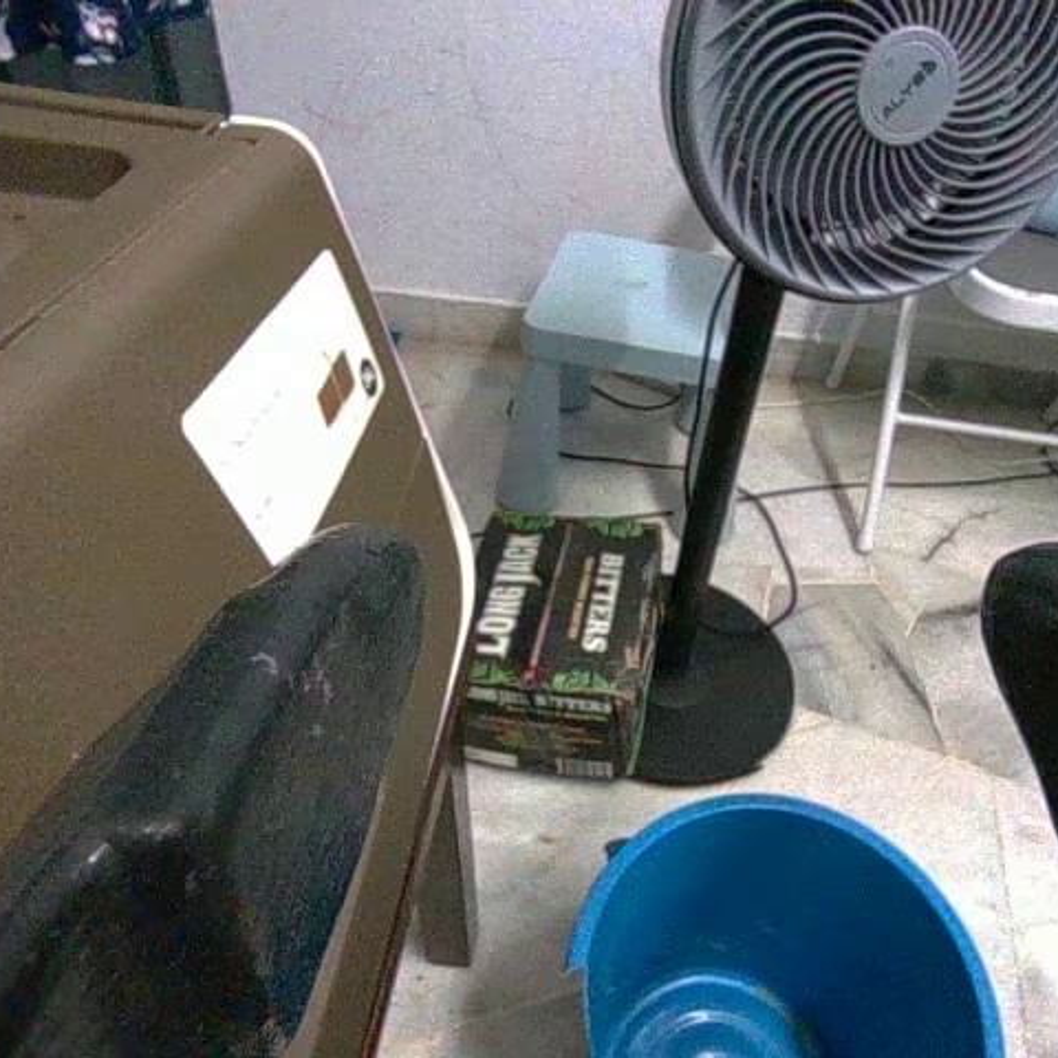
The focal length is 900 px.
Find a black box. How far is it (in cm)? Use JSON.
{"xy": [567, 585], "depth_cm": 90.2}
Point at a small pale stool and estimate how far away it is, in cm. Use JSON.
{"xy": [622, 303], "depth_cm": 109.2}
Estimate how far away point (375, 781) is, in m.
0.092
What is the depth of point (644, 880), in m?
0.643
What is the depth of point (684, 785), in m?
0.926
